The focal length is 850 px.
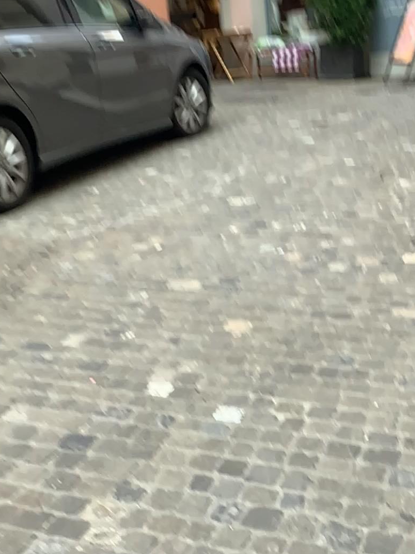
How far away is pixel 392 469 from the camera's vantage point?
8.03 feet

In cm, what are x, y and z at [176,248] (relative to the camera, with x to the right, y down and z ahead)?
(-17, -15, 462)

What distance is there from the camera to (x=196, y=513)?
231 cm

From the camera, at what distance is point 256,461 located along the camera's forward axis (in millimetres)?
2537

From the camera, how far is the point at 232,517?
228 centimetres

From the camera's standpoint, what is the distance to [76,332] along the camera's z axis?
140 inches

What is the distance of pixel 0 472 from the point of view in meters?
2.56

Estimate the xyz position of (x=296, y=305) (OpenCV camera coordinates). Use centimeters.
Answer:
(39, 12, 370)

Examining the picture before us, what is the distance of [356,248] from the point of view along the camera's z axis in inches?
173

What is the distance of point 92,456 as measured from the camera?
8.56 feet

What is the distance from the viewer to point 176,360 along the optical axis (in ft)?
10.6

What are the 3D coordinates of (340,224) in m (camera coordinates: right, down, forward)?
(0.76, -0.30, 4.82)
